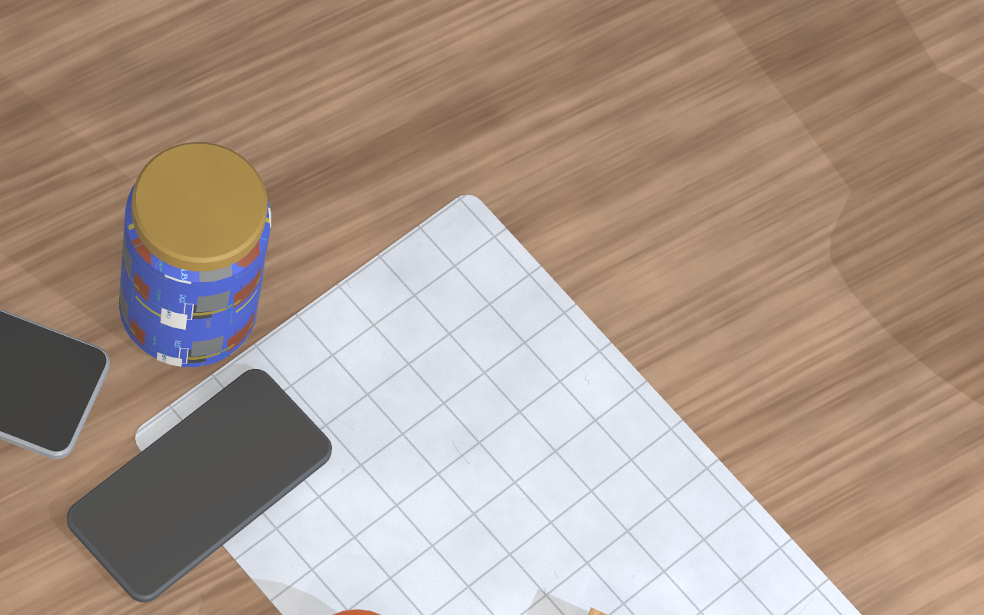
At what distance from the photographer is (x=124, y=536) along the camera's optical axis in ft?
6.39

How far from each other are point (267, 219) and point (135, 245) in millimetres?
75

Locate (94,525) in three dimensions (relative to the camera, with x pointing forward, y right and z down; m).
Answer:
(1.947, -0.224, 0.123)

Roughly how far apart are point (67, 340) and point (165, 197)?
0.14m

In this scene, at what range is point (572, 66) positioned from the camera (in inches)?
83.67

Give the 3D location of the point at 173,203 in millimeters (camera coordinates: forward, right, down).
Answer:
(1894, -175, -57)

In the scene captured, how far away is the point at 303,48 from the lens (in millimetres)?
2106

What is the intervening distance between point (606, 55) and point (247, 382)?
0.32 m

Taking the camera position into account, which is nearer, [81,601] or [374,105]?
[81,601]

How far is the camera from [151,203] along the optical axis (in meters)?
1.89

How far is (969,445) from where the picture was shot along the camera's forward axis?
204.9 centimetres

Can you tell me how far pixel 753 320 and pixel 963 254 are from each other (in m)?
0.14

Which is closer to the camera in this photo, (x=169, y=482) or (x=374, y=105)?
(x=169, y=482)

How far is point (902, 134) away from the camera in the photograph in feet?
7.00

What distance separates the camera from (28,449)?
77.51 inches

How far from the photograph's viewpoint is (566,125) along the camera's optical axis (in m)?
2.11
